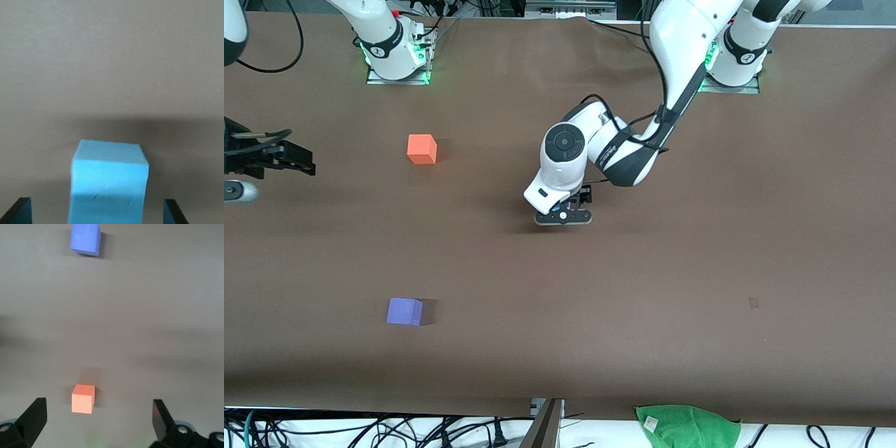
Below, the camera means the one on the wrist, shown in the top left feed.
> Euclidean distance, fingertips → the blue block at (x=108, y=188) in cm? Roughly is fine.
2
